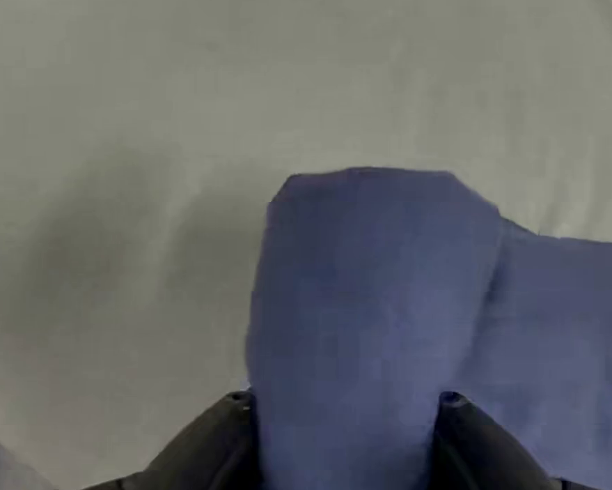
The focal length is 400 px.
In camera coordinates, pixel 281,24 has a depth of 222 mm.
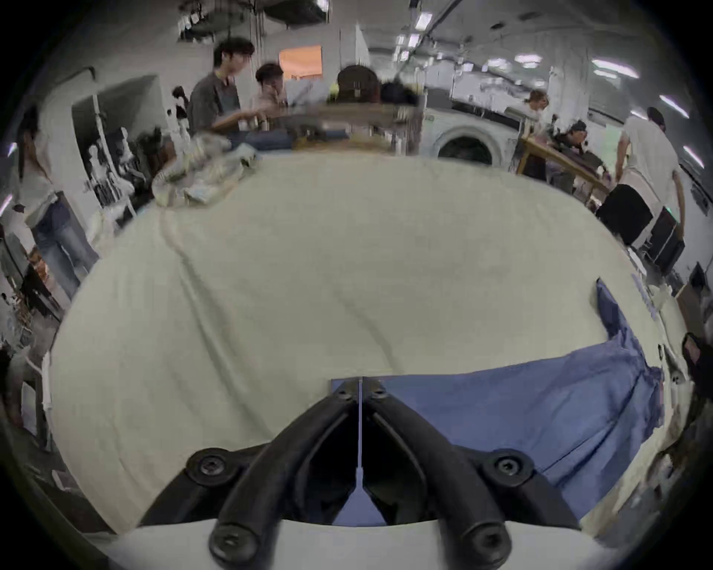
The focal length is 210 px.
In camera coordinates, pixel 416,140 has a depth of 976 mm.
